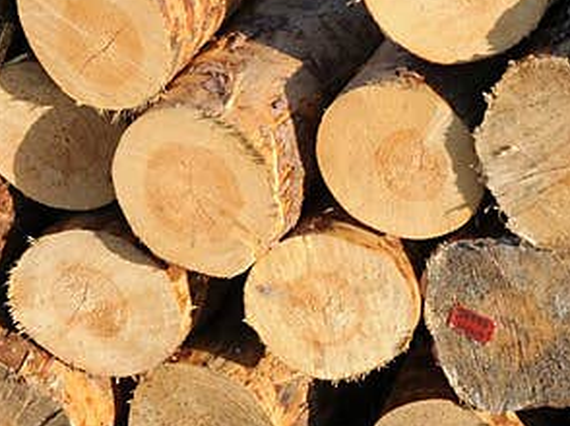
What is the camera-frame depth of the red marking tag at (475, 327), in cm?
470.7
